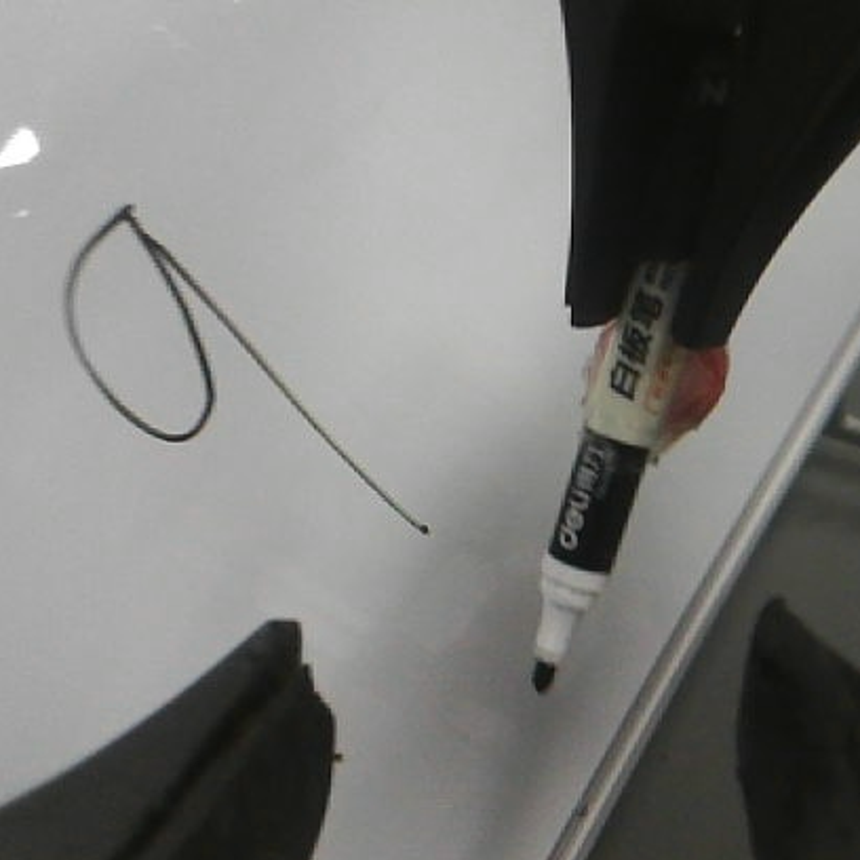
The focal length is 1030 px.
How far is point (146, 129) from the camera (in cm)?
33.5
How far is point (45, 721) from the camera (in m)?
0.314
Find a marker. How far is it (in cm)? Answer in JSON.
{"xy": [637, 374], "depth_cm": 20.2}
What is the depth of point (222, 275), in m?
0.350
